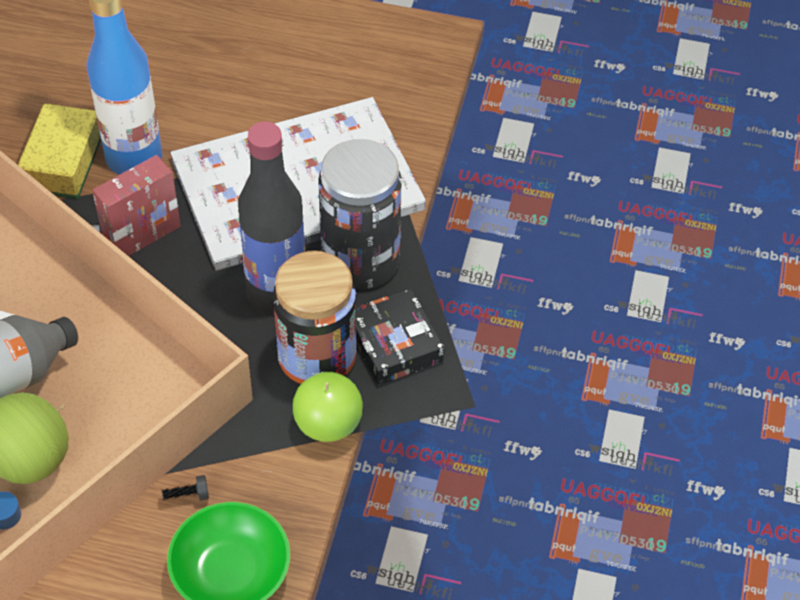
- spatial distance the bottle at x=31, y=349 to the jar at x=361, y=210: 0.3 m
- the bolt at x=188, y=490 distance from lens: 1.4 m
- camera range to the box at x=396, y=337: 1.5 m
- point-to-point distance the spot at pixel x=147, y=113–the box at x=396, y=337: 0.3 m
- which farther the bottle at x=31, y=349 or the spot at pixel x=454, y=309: The spot at pixel x=454, y=309
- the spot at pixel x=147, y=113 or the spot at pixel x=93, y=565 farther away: The spot at pixel x=147, y=113
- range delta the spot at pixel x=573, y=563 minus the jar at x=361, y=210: 0.6 m
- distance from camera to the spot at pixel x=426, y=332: 1.5 m
